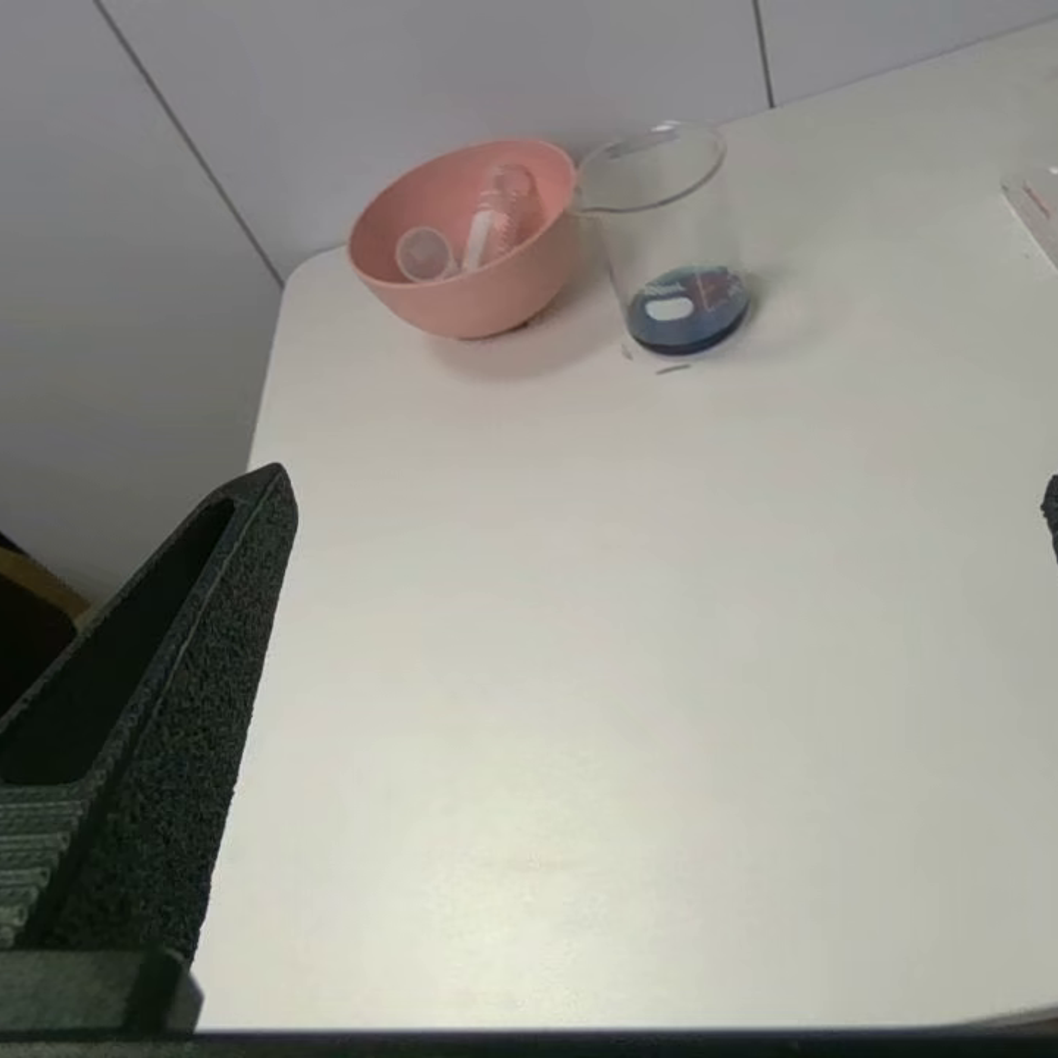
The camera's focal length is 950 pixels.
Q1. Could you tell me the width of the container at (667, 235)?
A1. About 7.4 cm

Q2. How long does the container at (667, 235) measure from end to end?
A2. About 13.2 cm

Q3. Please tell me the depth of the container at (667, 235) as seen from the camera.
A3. About 52.1 cm

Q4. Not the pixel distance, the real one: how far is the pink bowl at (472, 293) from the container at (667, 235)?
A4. About 11.5 cm

